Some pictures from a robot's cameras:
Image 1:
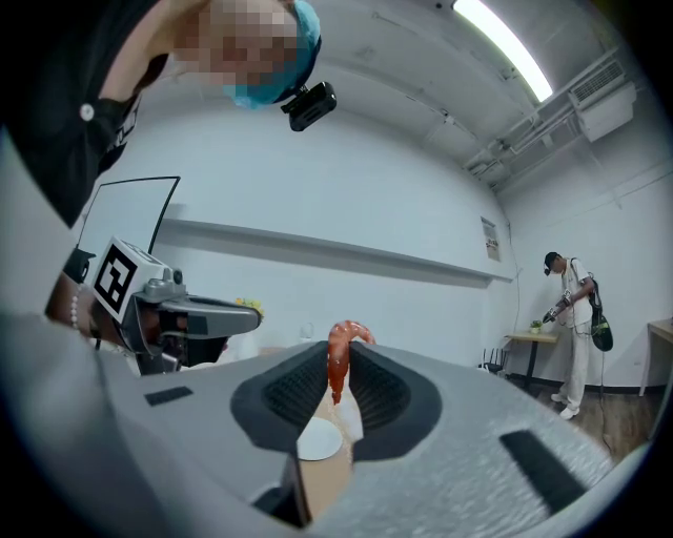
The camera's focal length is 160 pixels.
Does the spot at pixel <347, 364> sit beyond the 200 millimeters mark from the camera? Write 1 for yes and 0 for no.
0
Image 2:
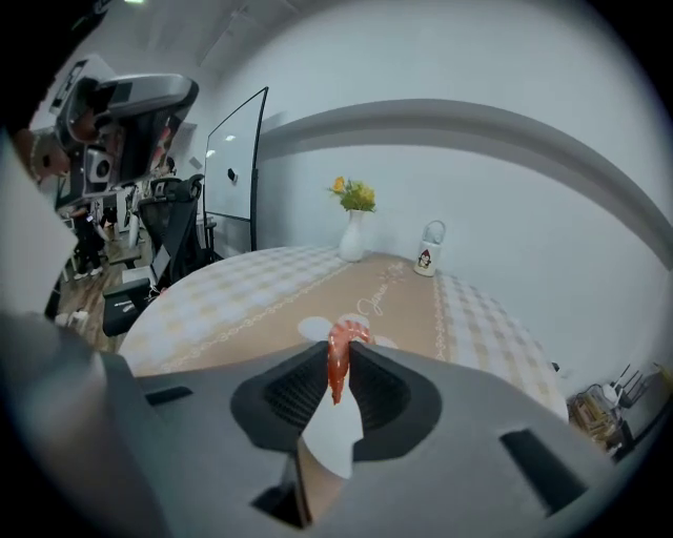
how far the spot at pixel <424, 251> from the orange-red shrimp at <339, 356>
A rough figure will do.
Taking depth into account, the spot at pixel <424, 251> and the orange-red shrimp at <339, 356> are 571 millimeters apart.
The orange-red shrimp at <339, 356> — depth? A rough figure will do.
The distance from the camera to the orange-red shrimp at <339, 356> is 104 millimeters.
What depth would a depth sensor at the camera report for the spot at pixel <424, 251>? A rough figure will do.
The spot at pixel <424, 251> lies at roughly 555 millimeters from the camera.
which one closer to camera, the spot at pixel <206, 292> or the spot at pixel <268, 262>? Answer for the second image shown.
Between the spot at pixel <206, 292> and the spot at pixel <268, 262>, the one that comes first in depth is the spot at pixel <206, 292>.
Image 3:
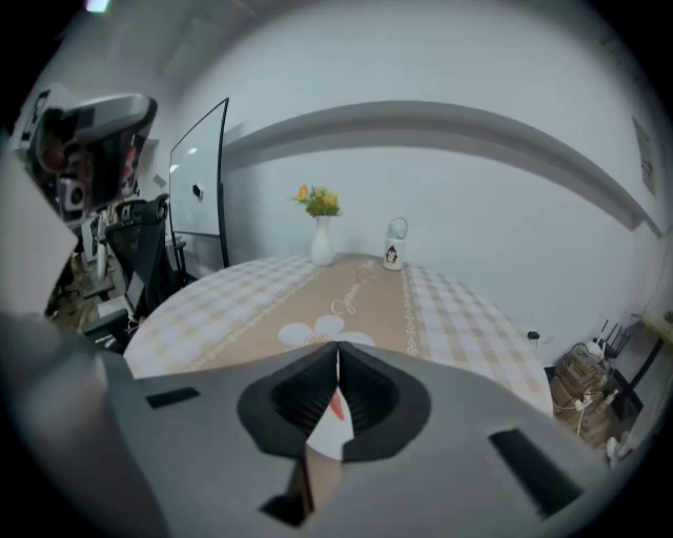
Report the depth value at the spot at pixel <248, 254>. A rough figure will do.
Seen from the camera, the spot at pixel <248, 254> lies at a depth of 1286 millimeters.
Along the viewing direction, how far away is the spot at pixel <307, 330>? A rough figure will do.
The distance from the camera to the spot at pixel <307, 330> is 297 millimeters.
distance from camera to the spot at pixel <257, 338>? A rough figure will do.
The spot at pixel <257, 338> is at a depth of 263 millimeters.
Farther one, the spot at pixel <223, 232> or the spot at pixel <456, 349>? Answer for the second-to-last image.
Between the spot at pixel <223, 232> and the spot at pixel <456, 349>, the one lying at greater depth is the spot at pixel <223, 232>.
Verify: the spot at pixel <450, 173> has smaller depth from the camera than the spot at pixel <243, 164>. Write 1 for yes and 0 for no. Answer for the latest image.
1
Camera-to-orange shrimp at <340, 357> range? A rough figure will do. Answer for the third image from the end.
The distance between the lens and the orange shrimp at <340, 357> is 103 millimeters.
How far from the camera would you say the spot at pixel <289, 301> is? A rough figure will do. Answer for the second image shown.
The camera's distance to the spot at pixel <289, 301> comes out to 337 millimeters.
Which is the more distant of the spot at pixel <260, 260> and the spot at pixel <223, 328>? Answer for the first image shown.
Looking at the spot at pixel <260, 260> and the spot at pixel <223, 328>, the one further back is the spot at pixel <260, 260>.
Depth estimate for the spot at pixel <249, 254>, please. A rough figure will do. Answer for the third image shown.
The camera's distance to the spot at pixel <249, 254> comes out to 1274 millimeters.
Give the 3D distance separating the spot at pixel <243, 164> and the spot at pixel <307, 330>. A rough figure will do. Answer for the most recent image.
Between the spot at pixel <243, 164> and the spot at pixel <307, 330>, the distance is 1398 millimeters.
